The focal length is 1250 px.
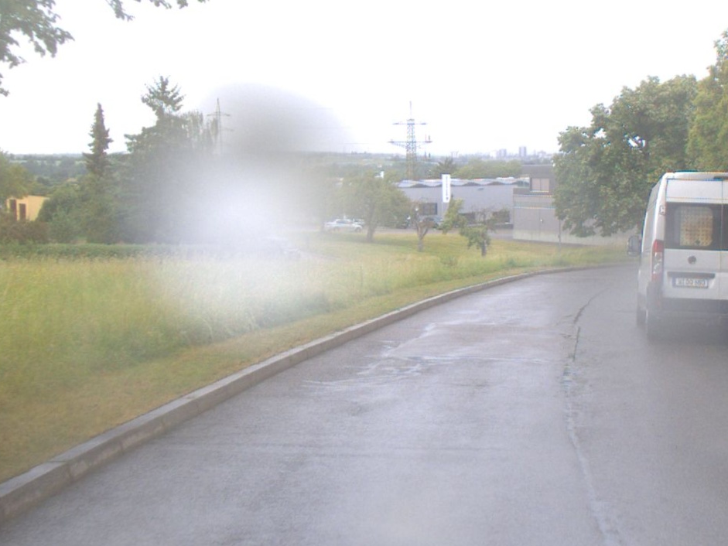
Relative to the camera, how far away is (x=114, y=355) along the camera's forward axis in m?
12.6

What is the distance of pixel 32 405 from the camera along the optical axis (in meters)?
10.2

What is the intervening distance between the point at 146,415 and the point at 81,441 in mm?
1313

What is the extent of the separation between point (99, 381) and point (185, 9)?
3.62 meters

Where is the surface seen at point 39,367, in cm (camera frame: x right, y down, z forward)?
(-291, 81, 1138)

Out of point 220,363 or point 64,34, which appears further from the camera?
point 220,363

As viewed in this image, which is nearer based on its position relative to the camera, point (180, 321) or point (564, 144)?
point (180, 321)

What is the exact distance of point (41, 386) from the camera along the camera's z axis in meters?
10.7

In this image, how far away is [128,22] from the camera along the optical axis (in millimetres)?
9358

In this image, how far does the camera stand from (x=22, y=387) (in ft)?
34.1

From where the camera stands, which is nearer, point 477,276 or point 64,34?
point 64,34

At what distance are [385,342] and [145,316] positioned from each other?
4.60 m

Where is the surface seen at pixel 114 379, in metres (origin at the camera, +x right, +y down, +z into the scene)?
(-2.33, 0.94, 11.76)

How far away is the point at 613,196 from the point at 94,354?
51.7 metres

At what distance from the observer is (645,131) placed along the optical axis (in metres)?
64.9

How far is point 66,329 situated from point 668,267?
382 inches

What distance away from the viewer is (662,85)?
63191 millimetres

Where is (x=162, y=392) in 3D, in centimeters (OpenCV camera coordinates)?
(-178, 100, 1113)

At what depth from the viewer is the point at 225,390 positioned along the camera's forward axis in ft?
38.2

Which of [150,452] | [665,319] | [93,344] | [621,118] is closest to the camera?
[150,452]

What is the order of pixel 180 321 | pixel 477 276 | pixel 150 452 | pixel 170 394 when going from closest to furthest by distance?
pixel 150 452 → pixel 170 394 → pixel 180 321 → pixel 477 276

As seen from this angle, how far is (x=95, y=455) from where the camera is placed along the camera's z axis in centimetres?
824

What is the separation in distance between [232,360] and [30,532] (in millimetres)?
7028
